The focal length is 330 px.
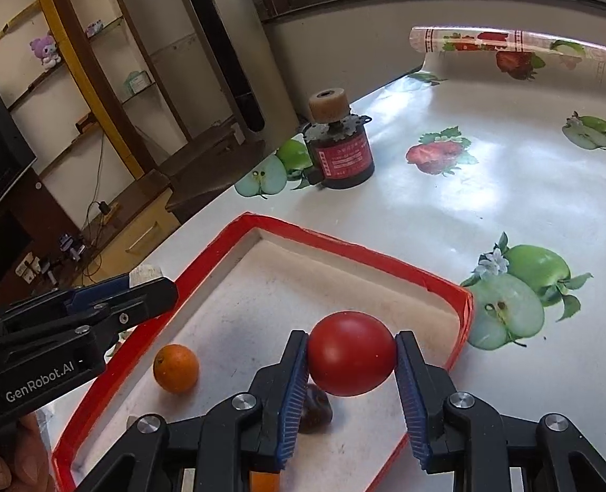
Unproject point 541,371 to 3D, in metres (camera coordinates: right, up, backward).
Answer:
(0.127, -0.069, -0.131)

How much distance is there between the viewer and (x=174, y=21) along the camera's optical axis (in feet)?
5.077

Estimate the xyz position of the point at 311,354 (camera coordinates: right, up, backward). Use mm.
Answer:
(2, -37, -105)

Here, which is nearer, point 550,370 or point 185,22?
point 550,370

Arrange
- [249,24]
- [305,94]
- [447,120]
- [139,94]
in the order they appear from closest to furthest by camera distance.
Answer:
[447,120]
[249,24]
[139,94]
[305,94]

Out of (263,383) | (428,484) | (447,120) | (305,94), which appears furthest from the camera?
(305,94)

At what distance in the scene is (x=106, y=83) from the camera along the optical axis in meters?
1.407

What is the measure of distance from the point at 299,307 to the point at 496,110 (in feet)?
1.073

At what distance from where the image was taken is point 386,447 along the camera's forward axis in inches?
5.54

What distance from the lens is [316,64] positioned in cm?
167.7

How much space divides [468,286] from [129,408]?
10.79 inches

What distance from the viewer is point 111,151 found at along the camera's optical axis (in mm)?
1680

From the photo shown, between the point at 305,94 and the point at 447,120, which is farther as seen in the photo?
the point at 305,94

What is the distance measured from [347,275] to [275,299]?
55mm

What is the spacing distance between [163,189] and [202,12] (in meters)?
0.980

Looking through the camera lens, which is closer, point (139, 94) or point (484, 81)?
point (484, 81)

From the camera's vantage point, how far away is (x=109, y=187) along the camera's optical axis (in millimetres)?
1756

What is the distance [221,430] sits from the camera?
0.211 feet

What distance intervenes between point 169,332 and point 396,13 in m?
1.456

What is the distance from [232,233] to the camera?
27.5cm

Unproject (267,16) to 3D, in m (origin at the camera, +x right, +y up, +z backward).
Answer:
(-0.267, 1.397, -1.618)

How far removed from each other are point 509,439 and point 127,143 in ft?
6.771

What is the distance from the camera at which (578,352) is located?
0.413ft
